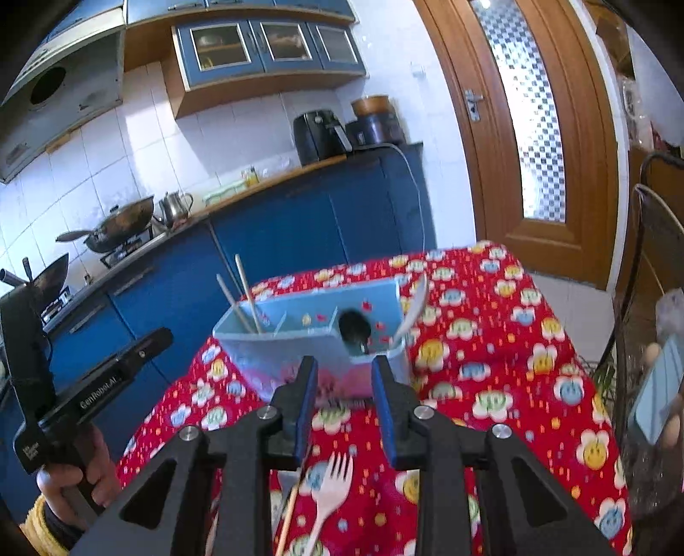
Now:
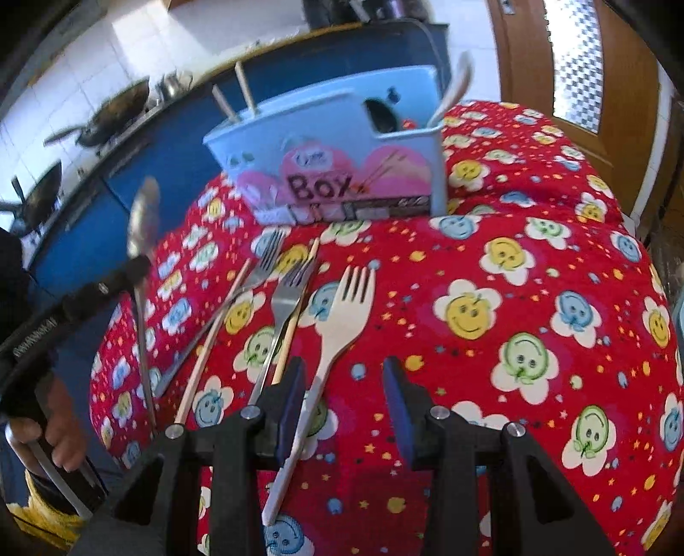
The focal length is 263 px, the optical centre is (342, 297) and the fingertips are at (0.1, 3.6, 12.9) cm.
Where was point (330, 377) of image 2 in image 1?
[324, 528]
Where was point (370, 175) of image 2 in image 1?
[349, 382]
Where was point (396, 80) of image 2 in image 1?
[369, 293]
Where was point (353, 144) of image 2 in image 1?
[334, 366]
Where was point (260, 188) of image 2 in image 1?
[262, 380]
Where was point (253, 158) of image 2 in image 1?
[256, 361]
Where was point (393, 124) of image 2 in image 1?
[367, 332]
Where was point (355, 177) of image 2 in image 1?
[337, 384]
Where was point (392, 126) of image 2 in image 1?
[367, 334]
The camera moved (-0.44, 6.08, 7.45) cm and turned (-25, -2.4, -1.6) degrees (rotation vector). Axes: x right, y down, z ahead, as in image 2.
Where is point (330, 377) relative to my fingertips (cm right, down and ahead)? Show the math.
Match in image 1: (324, 528)
Lens distortion: too large to triangulate
Estimated depth ≈ 14.1 cm
Right of the camera ≈ -0.7 cm
Down from the camera ≈ 4.5 cm
From the fingertips = (right, down, depth) - fingertips = (-0.7, 4.5, 14.1) - (0.1, 3.6, 12.9) = (-0.8, 0.9, 1.2) cm
Between the fingers? maybe
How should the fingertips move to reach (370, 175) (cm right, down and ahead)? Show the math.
Match in image 1: (349, 382)
Lens distortion: too large to triangulate
Estimated depth ≈ 17.3 cm
Right of the camera ≈ 2.0 cm
Down from the camera ≈ -8.7 cm
From the fingertips = (right, down, depth) - fingertips = (2.0, -8.7, 17.3) - (0.1, 3.6, 12.9) = (1.9, -12.3, 4.4) cm
Between the fingers? no
